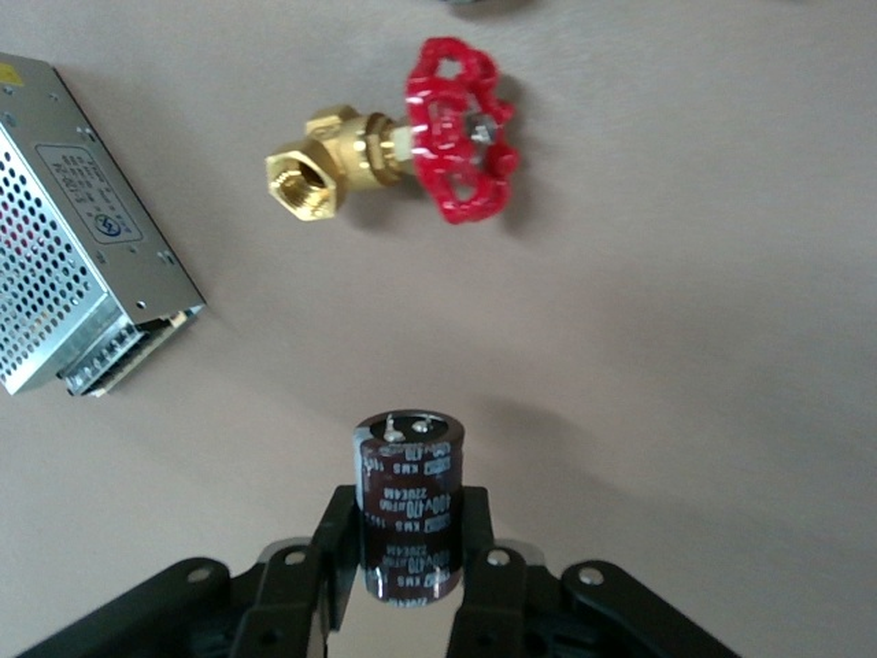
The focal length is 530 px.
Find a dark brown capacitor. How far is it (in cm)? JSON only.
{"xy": [409, 495], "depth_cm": 13.6}
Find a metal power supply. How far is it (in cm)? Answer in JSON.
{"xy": [69, 259], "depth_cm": 20.9}
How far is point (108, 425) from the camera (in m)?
0.290
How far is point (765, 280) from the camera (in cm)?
15.9
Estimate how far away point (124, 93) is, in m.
0.227
